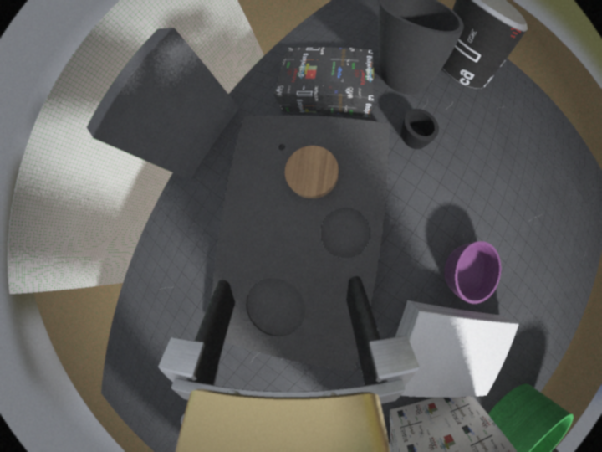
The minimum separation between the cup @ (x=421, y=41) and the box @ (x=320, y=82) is 0.2 in.
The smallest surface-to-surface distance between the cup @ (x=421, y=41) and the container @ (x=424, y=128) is 1.2 in.
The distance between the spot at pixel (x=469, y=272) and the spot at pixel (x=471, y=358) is 3.0 in.
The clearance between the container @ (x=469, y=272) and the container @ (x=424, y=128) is 3.5 in.
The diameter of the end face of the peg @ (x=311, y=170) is 1.6 in.
